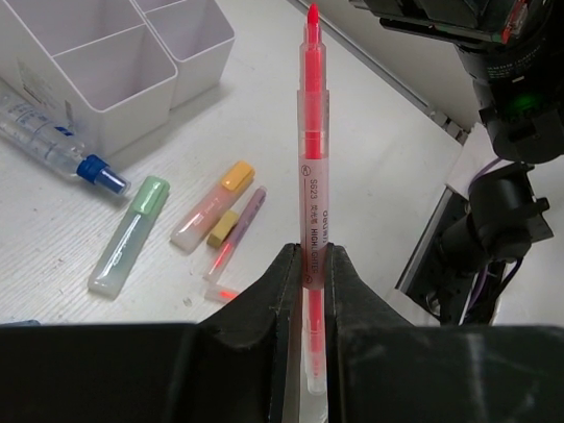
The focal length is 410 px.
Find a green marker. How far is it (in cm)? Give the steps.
Location: (114, 267)
Edges: (100, 293), (158, 178)
Apparent size = √((158 - 100)² + (293 - 178)²) = 129 px
Real size ≈ 11.3 cm
Depth = focal length × real size / apparent size = 410 × 11.3 / 129 = 35.9 cm
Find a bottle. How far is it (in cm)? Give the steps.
Location: (49, 142)
Edges: (41, 161), (65, 129)
Apparent size = √((65 - 41)² + (161 - 129)²) = 40 px
Real size ≈ 3.5 cm
Depth = focal length × real size / apparent size = 410 × 3.5 / 40 = 35.9 cm
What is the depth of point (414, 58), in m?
0.680
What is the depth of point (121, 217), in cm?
36.4
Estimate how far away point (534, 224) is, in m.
0.395
